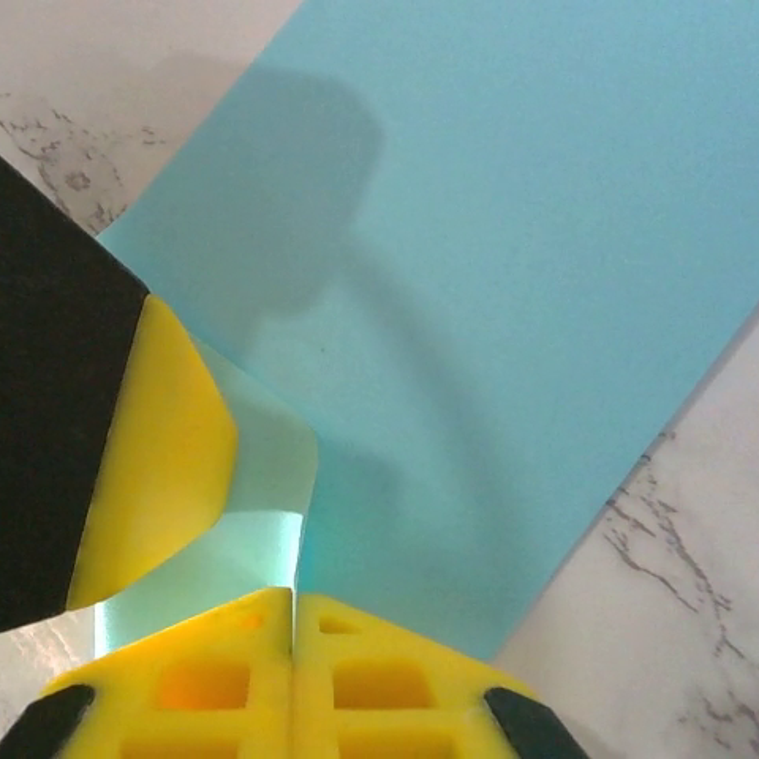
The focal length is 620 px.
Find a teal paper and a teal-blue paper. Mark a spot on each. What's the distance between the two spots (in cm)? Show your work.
Teal paper: pixel (249, 552), depth ≈ 10.0 cm
Teal-blue paper: pixel (481, 228), depth ≈ 10.6 cm
Offset across the image ≈ 6.6 cm
Depth offset = 10.6 − 10.0 = 0.6 cm
Total distance = √(offset across the image² + depth offset²) = √(6.6² + 0.6²) = 6.6 cm
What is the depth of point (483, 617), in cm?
9.1
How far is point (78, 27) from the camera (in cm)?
13.6
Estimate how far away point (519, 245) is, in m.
0.104
